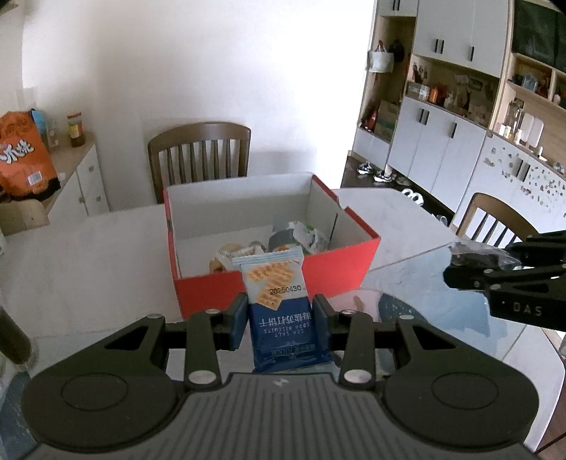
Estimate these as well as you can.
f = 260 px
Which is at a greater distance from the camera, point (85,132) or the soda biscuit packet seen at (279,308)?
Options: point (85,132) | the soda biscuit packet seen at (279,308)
point (85,132)
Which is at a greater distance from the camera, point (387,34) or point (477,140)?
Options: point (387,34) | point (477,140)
point (387,34)
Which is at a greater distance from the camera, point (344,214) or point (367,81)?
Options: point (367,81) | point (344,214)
point (367,81)
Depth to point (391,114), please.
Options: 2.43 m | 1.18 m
2.43 m
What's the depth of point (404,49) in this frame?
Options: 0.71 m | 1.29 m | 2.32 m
2.32 m
